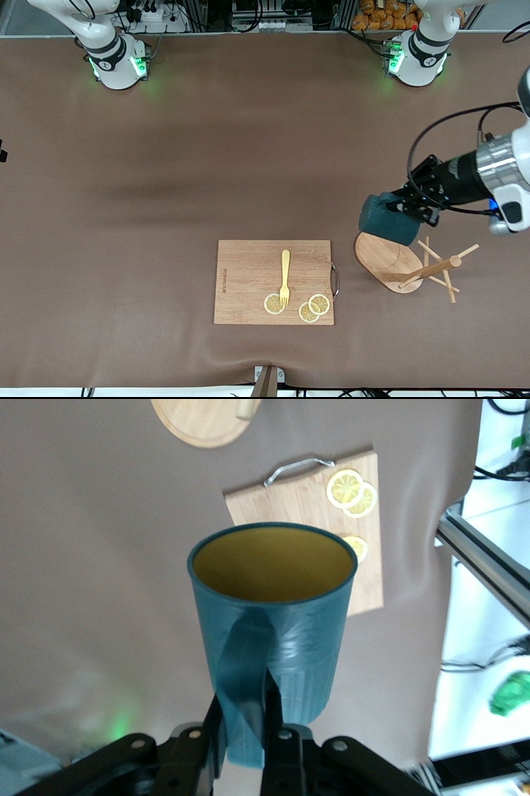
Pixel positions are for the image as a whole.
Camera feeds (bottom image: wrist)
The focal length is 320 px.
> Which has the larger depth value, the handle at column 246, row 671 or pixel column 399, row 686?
Pixel column 399, row 686
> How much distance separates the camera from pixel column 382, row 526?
56.6 centimeters
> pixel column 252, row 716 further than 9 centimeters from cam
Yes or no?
Yes
